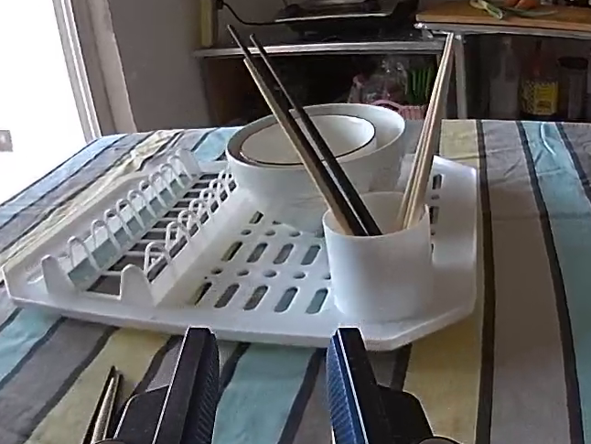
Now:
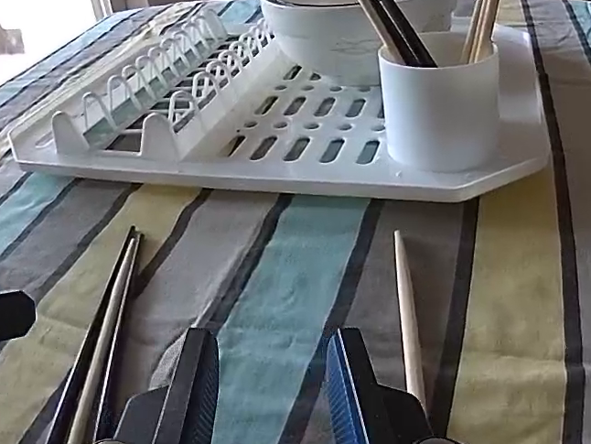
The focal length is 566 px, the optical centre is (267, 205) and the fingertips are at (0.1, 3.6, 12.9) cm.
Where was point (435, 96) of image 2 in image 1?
[370, 263]
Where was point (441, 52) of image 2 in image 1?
[382, 214]
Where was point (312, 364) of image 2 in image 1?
out of view
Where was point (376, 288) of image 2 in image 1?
[314, 428]
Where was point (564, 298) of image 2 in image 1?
[476, 433]
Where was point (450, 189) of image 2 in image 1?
[385, 339]
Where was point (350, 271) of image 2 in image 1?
[294, 413]
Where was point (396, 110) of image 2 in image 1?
[339, 271]
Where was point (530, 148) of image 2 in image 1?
[460, 296]
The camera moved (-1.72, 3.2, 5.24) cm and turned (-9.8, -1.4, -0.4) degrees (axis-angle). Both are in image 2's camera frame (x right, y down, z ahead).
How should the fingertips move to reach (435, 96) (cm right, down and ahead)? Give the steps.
Same point in image 1: (370, 263)
Lens distortion: too large to triangulate
Depth by eye ≈ 27.4 cm
Right of the camera ≈ 8.5 cm
Down from the camera ≈ -5.5 cm
Offset = (right, down, depth) - fingertips = (8.5, -5.5, 27.4) - (0.1, 3.6, 12.9) = (8.4, -9.1, 14.5) cm
Would closing now pinch that exact spot? no
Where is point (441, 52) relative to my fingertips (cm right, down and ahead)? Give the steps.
Same point in image 1: (382, 214)
Lens distortion: too large to triangulate
Depth by eye ≈ 31.5 cm
Right of the camera ≈ 10.3 cm
Down from the camera ≈ -9.0 cm
Offset = (right, down, depth) - fingertips = (10.3, -9.0, 31.5) - (0.1, 3.6, 12.9) = (10.2, -12.6, 18.6) cm
Would closing now pinch that exact spot? no
